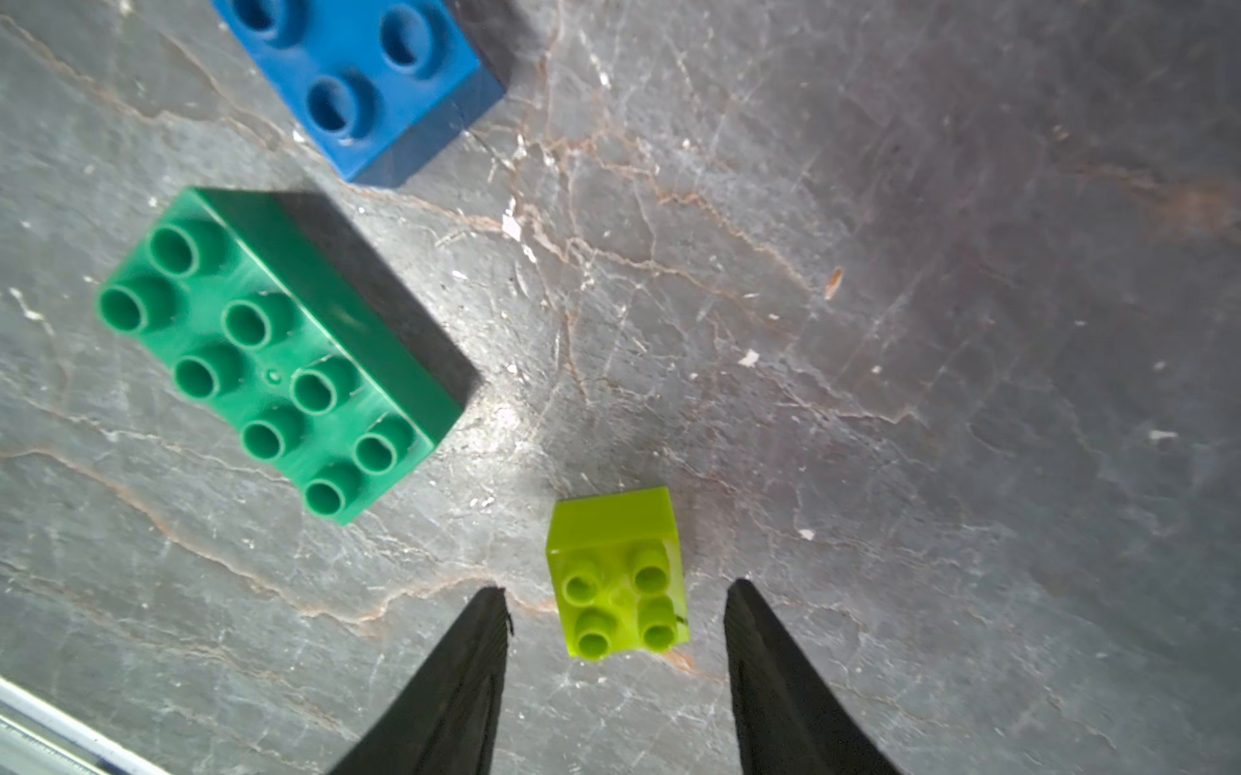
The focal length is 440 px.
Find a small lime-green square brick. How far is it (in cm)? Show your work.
Pixel: (614, 544)
Edges: (553, 584), (681, 567)
Span in pixels = √((681 − 553)² + (584 − 567)²) = 129 px
Actual span ≈ 3.0 cm
Distance = focal length × actual span ÷ span in pixels = 440 × 3.0 ÷ 129 = 10.2 cm
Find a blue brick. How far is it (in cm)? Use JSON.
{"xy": [377, 71], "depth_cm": 7.4}
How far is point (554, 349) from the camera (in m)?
0.108
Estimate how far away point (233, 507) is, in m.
0.120
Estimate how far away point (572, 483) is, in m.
0.118
